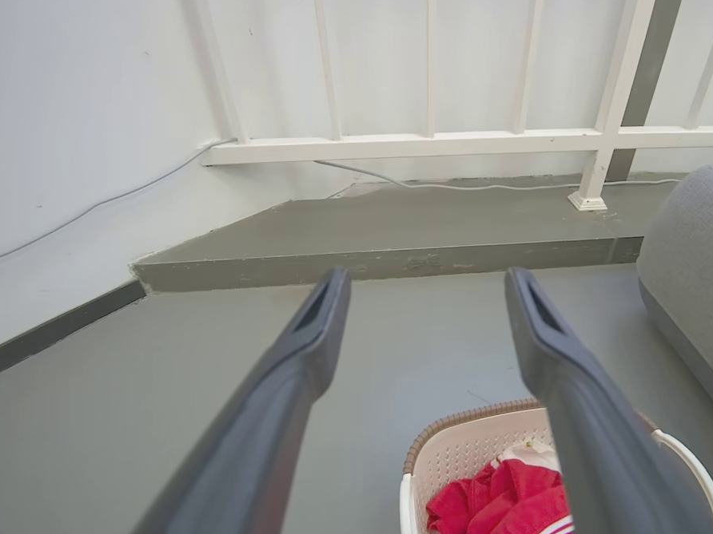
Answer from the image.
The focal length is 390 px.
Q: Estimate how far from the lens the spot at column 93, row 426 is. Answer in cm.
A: 63.7 cm.
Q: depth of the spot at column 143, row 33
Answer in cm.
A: 67.2 cm.
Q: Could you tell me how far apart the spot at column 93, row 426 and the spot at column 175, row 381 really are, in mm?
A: 122 mm.
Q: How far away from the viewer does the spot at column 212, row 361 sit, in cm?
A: 71.3 cm.
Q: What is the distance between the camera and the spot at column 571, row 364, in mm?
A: 71 mm.
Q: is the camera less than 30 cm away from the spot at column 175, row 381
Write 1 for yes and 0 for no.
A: 0
